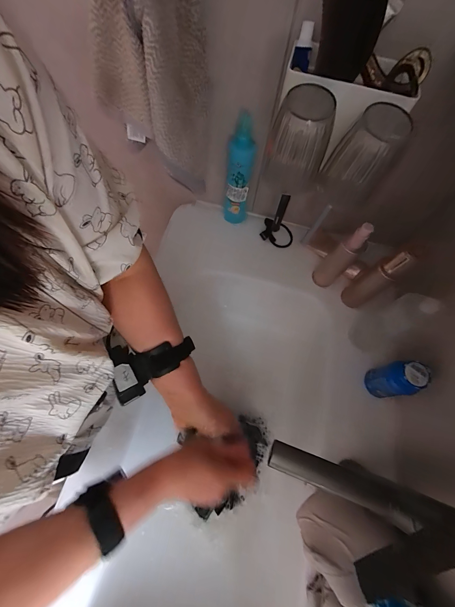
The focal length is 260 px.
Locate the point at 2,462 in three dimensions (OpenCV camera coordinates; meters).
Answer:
(-0.172, 0.121, 0.199)

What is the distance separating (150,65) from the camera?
0.932ft

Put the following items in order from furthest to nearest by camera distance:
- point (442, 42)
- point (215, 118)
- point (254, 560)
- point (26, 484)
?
point (254, 560)
point (215, 118)
point (442, 42)
point (26, 484)

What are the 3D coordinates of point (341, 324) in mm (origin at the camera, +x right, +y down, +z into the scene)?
(214, 39, 488)

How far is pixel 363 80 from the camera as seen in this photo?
28.4 centimetres

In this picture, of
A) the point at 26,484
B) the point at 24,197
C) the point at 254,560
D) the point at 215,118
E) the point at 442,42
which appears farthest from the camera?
the point at 254,560

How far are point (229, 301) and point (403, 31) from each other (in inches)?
16.77

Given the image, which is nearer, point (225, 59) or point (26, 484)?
point (26, 484)

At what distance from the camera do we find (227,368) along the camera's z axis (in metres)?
0.53

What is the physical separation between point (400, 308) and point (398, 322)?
8.5 centimetres

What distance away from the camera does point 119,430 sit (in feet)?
1.33

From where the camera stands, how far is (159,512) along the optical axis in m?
0.46

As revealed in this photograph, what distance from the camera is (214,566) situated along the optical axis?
432 mm

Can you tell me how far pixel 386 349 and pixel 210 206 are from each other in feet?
1.46

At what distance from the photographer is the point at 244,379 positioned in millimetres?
527

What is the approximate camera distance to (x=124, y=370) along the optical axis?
1.049 ft

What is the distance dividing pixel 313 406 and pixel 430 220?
1.232 ft

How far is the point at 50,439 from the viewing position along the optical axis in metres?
0.24

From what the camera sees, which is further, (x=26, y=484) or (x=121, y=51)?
(x=121, y=51)

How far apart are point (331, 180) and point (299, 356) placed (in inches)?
12.23

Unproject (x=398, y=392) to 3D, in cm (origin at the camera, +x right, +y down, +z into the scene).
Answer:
(25.2, 13.1, 38.4)

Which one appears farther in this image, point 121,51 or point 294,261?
point 294,261

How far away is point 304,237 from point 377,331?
235mm
